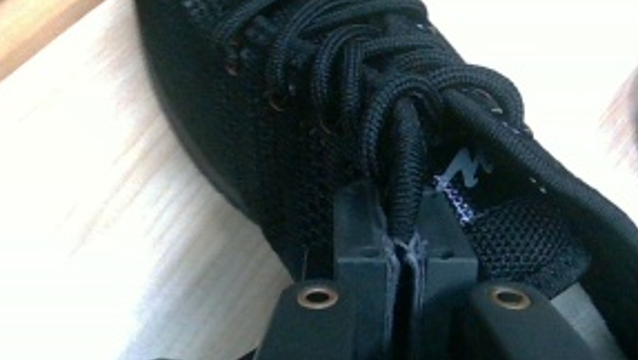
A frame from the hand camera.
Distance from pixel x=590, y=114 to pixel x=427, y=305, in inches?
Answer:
6.8 in
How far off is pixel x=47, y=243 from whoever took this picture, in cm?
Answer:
18.7 cm
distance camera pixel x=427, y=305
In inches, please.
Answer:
3.1 in
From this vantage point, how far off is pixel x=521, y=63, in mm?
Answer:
217 mm
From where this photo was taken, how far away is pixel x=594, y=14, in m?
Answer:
0.226 m
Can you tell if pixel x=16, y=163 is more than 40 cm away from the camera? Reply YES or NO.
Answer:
NO
